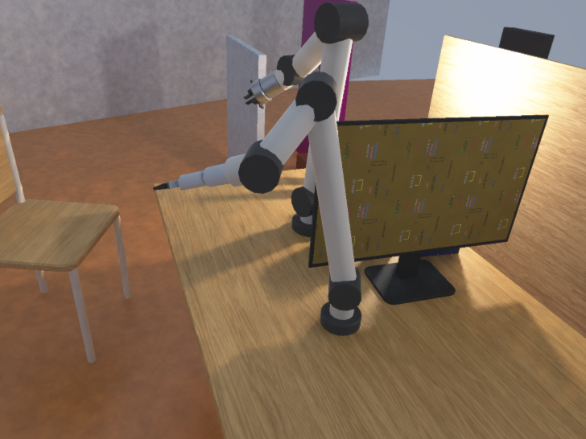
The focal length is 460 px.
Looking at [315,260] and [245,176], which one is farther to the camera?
[315,260]

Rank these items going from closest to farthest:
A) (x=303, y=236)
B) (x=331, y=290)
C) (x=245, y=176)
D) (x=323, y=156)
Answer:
(x=245, y=176), (x=323, y=156), (x=331, y=290), (x=303, y=236)

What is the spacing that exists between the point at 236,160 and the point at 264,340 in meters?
0.447

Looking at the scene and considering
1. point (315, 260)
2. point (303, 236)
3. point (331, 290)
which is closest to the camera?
point (331, 290)

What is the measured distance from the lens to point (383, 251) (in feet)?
3.977

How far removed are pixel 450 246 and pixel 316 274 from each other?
0.384m

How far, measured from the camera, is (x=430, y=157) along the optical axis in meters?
1.107

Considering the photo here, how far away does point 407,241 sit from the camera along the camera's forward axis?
48.04 inches

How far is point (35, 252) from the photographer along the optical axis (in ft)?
5.190

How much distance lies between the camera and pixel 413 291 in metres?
1.250

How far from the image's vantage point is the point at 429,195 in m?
1.164

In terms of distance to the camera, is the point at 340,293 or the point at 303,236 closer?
the point at 340,293

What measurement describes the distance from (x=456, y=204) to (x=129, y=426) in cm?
126.1

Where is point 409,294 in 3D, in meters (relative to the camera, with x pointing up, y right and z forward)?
(-0.204, 0.315, 1.236)

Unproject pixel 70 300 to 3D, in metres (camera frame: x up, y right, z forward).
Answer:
(-0.360, -0.991, 2.070)

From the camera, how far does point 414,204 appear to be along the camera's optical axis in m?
1.165

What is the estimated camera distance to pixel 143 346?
72.85 inches

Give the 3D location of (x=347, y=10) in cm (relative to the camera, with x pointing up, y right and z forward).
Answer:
(52.4, 13.6, 113.9)

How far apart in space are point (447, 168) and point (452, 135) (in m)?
0.087

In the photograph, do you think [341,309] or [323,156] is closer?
[323,156]

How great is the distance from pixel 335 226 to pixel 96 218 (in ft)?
3.904

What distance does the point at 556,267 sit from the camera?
5.149ft

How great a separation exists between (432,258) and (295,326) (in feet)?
1.761
